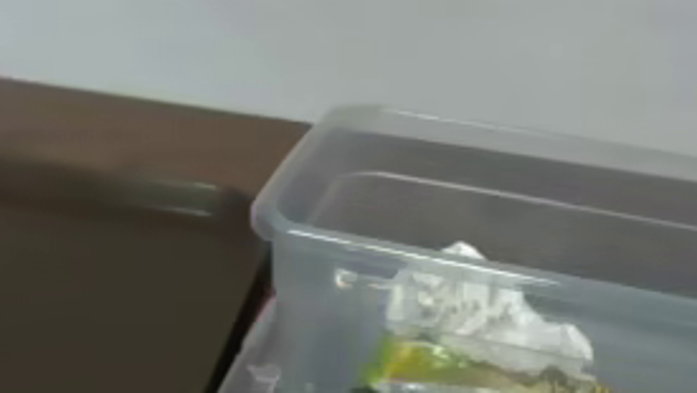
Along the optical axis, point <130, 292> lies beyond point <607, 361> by 3in.
